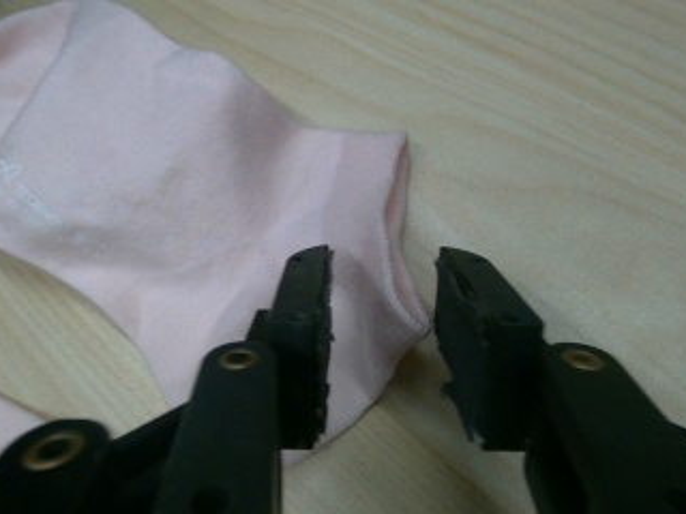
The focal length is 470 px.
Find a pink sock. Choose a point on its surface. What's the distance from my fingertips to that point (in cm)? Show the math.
Where the fingertips would meet: at (381, 283), depth ≈ 11.2 cm
Pink sock: at (136, 172), depth ≈ 12.3 cm
Forward = object depth − fingertip depth = 12.3 − 11.2 = 1.1 cm
Right of the fingertips ≈ -6.4 cm
Down from the fingertips ≈ -2.9 cm
Straight-line distance = √(forward² + right² + down²) = √(1.1² + (-6.4)² + (-2.9)²) = 7.1 cm
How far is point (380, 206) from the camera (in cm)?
10.9
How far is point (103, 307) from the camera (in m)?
0.13
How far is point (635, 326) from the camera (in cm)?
11.2
